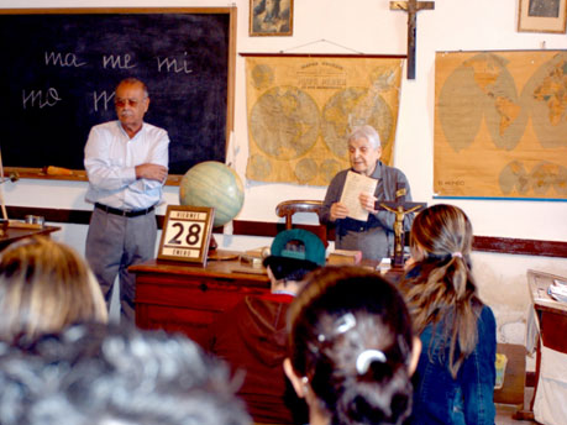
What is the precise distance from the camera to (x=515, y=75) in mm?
4841

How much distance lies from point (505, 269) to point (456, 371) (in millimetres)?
2939

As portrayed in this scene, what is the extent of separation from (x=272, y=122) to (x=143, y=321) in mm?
2005

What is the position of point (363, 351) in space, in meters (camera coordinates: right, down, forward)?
(0.15, 0.26, 1.33)

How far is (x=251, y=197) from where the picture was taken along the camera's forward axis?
5279 mm

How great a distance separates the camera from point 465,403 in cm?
225

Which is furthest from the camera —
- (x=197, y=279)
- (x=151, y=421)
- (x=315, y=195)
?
(x=315, y=195)

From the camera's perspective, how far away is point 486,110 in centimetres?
490

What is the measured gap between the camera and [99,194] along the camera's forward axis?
468 cm

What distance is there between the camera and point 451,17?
193 inches

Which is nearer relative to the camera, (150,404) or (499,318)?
(150,404)

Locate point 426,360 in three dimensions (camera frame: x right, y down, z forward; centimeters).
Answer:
(45, 46, 223)

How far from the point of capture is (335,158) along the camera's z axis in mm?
5126

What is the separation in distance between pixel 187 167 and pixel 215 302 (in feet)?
6.19

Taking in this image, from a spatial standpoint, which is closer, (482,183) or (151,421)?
(151,421)

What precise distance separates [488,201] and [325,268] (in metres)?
3.72

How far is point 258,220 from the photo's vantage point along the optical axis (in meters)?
5.27

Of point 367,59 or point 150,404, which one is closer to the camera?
point 150,404

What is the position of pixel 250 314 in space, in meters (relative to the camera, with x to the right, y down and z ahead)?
(-0.11, 0.35, 2.40)

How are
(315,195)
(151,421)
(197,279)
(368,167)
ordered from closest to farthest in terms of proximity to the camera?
(151,421) < (197,279) < (368,167) < (315,195)

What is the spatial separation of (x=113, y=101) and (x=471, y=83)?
104 inches

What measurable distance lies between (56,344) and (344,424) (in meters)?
0.57

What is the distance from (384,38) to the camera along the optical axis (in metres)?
4.98
